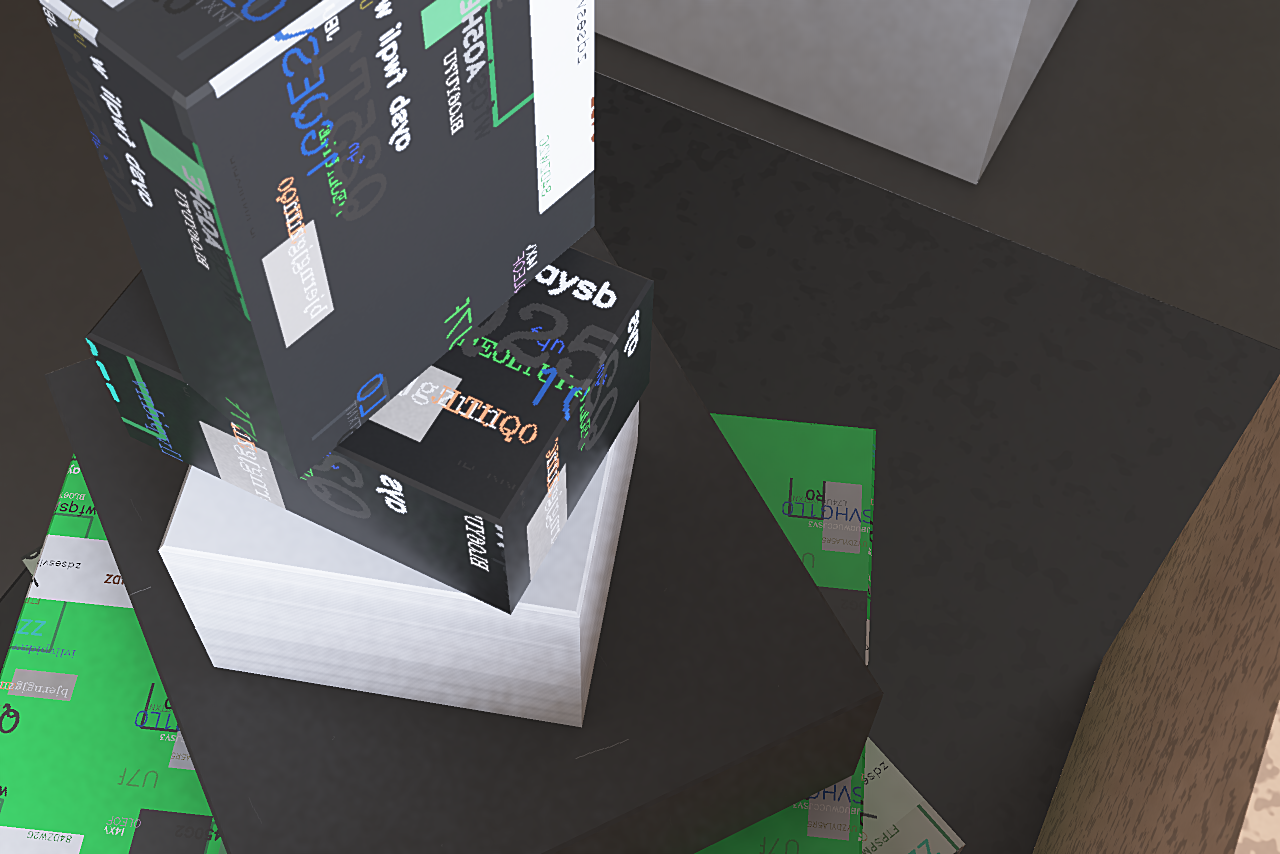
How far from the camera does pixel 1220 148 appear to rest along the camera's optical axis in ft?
5.779

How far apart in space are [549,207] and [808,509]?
0.167 metres

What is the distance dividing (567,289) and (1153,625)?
0.534 ft

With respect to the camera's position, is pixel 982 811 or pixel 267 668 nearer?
pixel 267 668

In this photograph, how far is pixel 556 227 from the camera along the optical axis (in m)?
0.287

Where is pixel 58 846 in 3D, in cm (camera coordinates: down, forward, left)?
(9.4, 37.5, 13.1)

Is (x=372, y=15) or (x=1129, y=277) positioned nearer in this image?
(x=372, y=15)

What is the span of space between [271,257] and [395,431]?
55mm

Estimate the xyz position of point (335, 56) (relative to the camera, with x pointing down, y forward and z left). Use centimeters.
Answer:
(-4.7, 21.2, 3.9)

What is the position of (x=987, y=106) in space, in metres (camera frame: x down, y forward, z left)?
(-0.313, 1.631, -0.340)

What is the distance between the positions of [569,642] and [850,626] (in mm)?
122

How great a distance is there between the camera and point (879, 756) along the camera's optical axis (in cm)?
42.2

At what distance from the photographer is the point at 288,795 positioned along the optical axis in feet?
1.088

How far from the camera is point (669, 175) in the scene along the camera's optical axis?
1.760 ft

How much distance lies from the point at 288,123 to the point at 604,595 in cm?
15.8

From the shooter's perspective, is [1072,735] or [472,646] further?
[1072,735]

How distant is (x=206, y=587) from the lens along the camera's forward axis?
31.2cm

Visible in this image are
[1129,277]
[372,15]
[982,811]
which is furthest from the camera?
[1129,277]

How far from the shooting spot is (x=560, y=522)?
0.987 feet

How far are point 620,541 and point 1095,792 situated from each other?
0.370 feet

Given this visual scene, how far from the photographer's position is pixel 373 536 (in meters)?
0.295

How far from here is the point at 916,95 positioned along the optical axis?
1.666m

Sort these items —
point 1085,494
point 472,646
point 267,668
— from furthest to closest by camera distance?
point 1085,494 > point 267,668 > point 472,646
